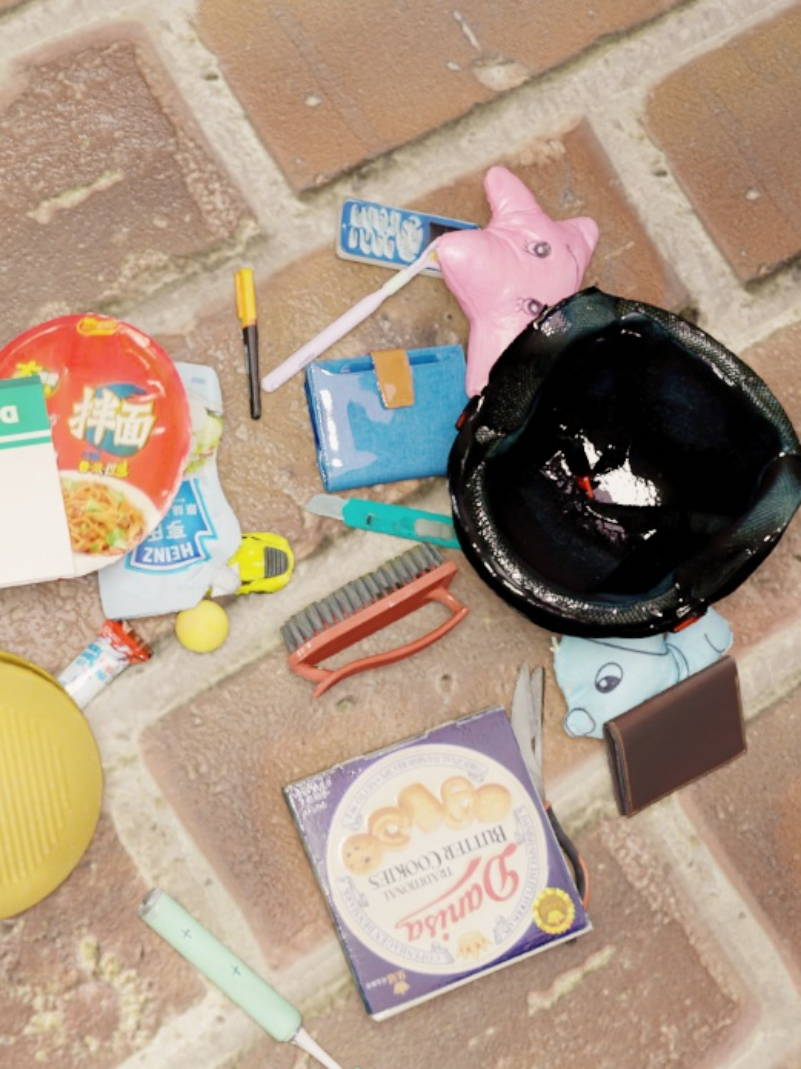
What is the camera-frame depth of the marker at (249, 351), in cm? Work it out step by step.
Opposite edges: (243, 267), (254, 420)
Real size across the line of sight ≈ 12.2 cm
Size in pixels = √((254 − 243)² + (420 − 267)²) = 153 px
Focal length ≈ 1410 px
Depth = focal length × real size / size in pixels = 1410 × 12.2 / 153 = 112.4 cm
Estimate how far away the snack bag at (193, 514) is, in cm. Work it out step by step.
Opposite edges: (177, 362), (177, 612)
Real size across the line of sight ≈ 18.9 cm
Size in pixels = 612 − 362 = 250 px
Depth = focal length × real size / size in pixels = 1410 × 18.9 / 250 = 106.6 cm
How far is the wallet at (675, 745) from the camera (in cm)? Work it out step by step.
Opposite edges: (731, 657), (622, 815)
Real size across the line of sight ≈ 15.2 cm
Size in pixels = √((731 − 622)² + (815 − 657)²) = 192 px
Depth = focal length × real size / size in pixels = 1410 × 15.2 / 192 = 111.6 cm
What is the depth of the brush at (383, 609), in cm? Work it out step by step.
Opposite edges: (287, 664), (456, 573)
Real size across the line of sight ≈ 14.7 cm
Size in pixels = √((456 − 287)² + (664 − 573)²) = 192 px
Depth = focal length × real size / size in pixels = 1410 × 14.7 / 192 = 108.0 cm
